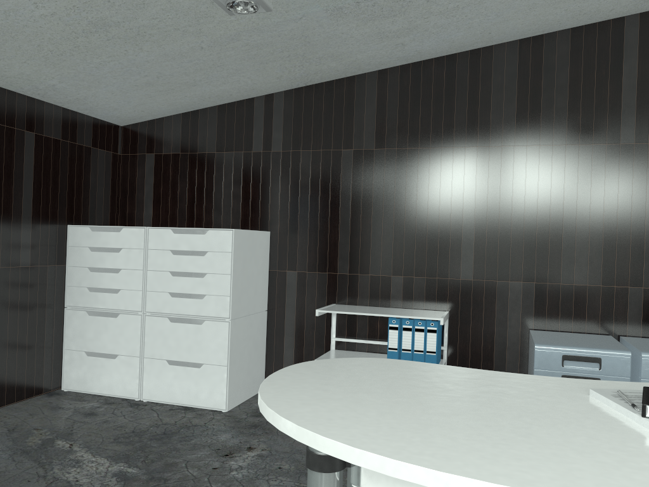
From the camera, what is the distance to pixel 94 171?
4239 millimetres

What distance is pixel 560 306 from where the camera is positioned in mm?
3537

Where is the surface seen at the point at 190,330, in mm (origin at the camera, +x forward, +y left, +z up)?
(3649, 870, -562)

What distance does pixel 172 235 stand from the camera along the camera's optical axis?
369 cm

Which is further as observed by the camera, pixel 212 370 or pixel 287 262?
pixel 287 262

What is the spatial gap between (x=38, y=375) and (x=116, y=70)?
6.89ft

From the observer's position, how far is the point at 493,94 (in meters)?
3.69

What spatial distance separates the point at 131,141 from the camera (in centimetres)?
450

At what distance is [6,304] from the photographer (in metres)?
3.52

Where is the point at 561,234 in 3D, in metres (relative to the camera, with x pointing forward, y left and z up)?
(3.54, -1.49, 0.06)

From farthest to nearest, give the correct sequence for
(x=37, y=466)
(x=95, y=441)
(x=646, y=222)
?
(x=646, y=222) → (x=95, y=441) → (x=37, y=466)

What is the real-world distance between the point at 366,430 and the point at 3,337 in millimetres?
3213

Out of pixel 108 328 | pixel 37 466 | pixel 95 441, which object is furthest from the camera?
pixel 108 328

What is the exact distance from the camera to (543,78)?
11.8 feet

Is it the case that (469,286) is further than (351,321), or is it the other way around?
(351,321)

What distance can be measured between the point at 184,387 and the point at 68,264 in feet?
3.99

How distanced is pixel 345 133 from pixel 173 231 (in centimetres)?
141

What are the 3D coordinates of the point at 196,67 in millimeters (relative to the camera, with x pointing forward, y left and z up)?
(3507, 797, 1097)

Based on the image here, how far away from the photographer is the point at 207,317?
3.61 m

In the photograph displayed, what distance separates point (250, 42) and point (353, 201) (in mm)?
1280

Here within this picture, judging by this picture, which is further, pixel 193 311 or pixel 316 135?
pixel 316 135

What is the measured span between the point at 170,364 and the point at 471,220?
235 centimetres

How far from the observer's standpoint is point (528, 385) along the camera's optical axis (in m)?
1.48
